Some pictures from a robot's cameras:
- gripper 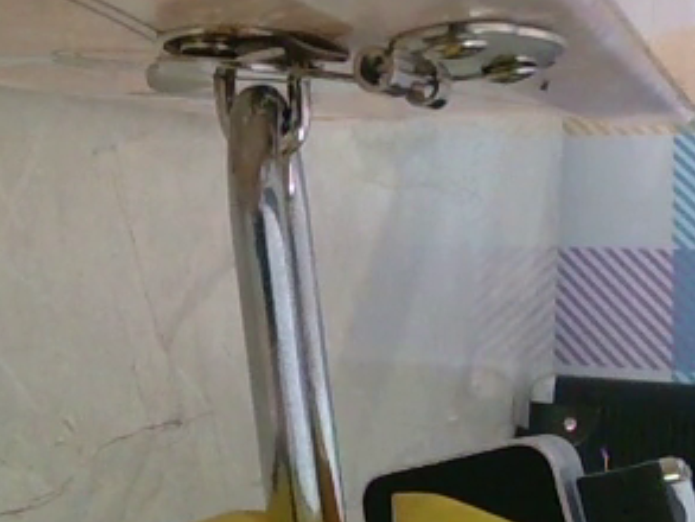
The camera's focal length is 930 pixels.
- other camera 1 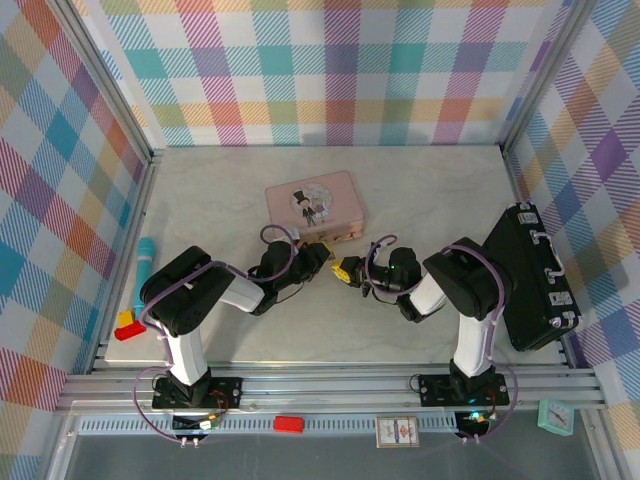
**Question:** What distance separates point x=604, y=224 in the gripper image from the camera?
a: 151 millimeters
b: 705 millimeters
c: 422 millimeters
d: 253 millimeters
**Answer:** b

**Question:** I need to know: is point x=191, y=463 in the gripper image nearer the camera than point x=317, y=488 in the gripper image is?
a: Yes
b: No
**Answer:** b

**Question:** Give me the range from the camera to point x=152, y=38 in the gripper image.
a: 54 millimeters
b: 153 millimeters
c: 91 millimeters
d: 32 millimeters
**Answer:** c

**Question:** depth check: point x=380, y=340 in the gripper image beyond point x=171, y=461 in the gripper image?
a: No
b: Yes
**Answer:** b

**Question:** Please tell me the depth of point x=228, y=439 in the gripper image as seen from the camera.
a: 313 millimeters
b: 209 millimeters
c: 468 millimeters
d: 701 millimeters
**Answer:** b

